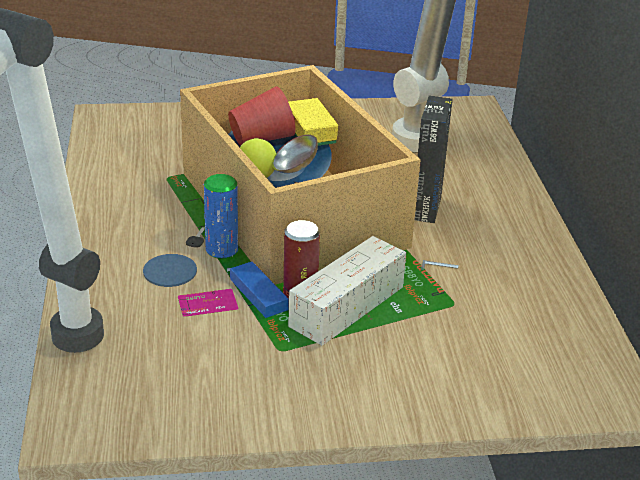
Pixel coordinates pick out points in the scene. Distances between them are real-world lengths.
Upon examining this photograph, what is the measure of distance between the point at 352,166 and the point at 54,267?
2.035 ft

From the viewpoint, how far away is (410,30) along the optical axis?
324.9 cm

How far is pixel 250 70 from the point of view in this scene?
4402 mm

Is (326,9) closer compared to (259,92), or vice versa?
(259,92)

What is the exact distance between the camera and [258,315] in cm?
163.6

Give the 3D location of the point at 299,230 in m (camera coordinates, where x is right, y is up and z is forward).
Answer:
(-0.030, 0.014, 1.590)

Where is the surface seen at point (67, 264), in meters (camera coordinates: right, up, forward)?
(-0.345, -0.033, 1.472)

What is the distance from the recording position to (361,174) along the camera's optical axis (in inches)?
65.57

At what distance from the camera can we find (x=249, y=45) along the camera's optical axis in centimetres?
446.6

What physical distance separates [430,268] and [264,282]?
0.281 meters

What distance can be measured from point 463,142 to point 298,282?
2.099ft

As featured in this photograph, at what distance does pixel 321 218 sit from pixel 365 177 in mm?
93

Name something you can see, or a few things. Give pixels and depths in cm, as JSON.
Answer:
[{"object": "bowl", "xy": [295, 154], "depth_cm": 180.8}, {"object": "coaster", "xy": [170, 270], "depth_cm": 171.8}]

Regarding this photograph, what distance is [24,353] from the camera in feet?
9.487

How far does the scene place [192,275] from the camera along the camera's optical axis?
1.709 m

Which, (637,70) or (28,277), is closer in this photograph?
(637,70)

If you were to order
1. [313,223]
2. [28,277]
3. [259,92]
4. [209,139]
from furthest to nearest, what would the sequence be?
[28,277] → [259,92] → [209,139] → [313,223]

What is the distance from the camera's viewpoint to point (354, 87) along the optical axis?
10.696 feet
